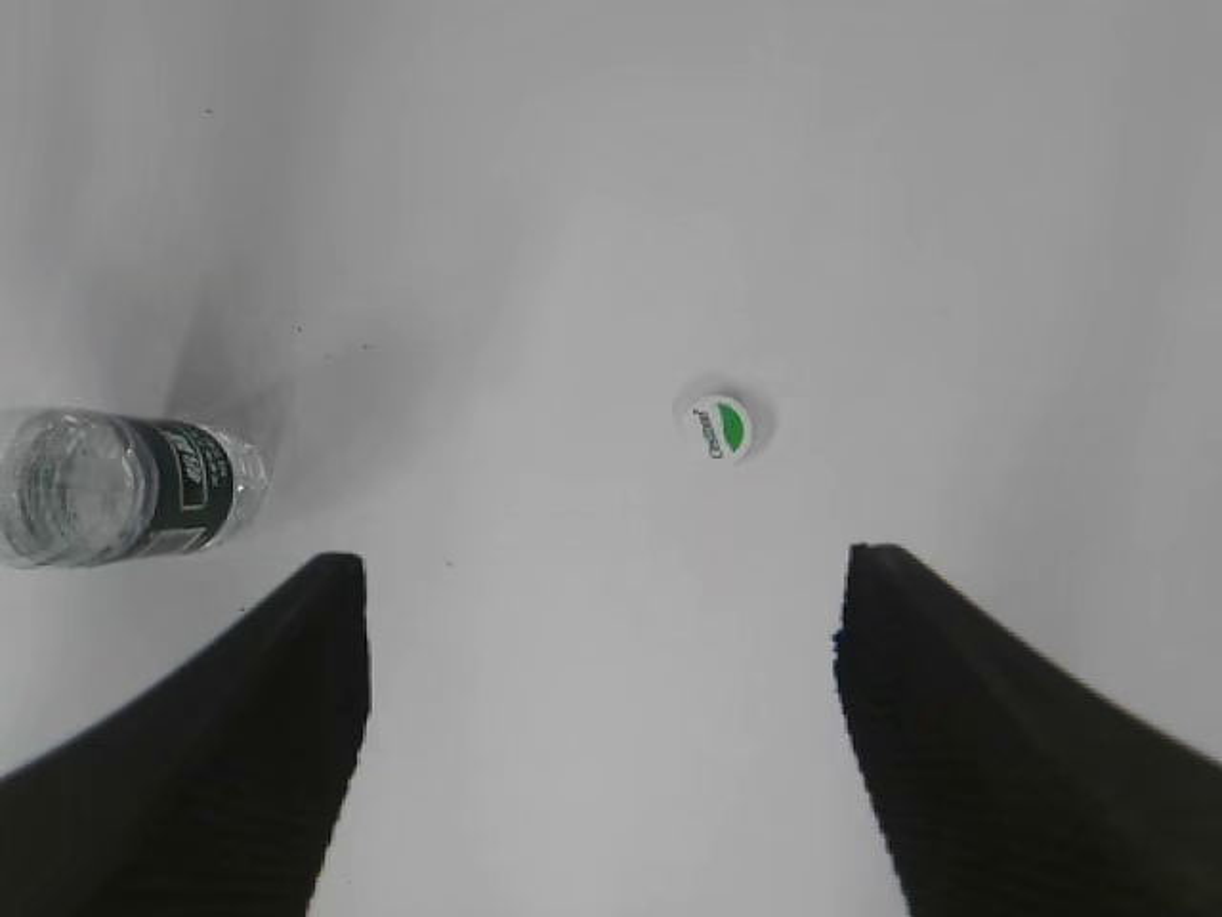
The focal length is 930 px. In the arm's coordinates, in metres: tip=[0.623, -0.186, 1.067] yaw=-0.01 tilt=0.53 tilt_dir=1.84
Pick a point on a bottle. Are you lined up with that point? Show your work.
Bottle: at (100, 488)
Spot straight below the gripper: (700, 532)
Error right in the image ≈ -0.208 m
Error up in the image ≈ 0.020 m
Image right, in the arm's axes = (cos(yaw), sin(yaw)) = (cos(-0.01), sin(-0.01)) = (1.000, -0.010)
Image up, in the arm's axes = (-sin(yaw), cos(yaw)) = (0.010, 1.000)
Move = error right * image right + error up * image up = -0.208 * (1.000, -0.010) + 0.020 * (0.010, 1.000) = (-0.208, 0.022) m
New position = tip + move = (0.623, -0.186) + (-0.208, 0.022) = (0.415, -0.164) m
Distance to move = sqrt((-0.208)^2 + 0.022^2) = 0.209 m
Lined up (within 0.02 m)? 0.209 >= 0.02, so no
